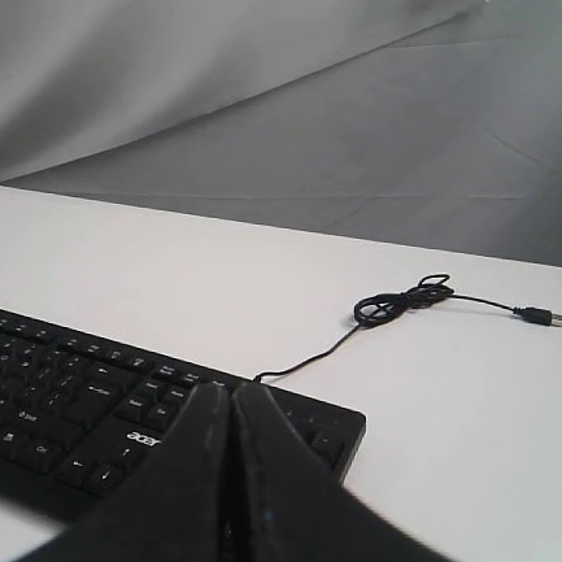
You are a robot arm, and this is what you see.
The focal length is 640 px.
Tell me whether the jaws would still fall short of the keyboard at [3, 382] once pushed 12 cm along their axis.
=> Yes
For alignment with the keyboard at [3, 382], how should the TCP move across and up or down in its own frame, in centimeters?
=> Left by 14.3 cm; down by 13.5 cm
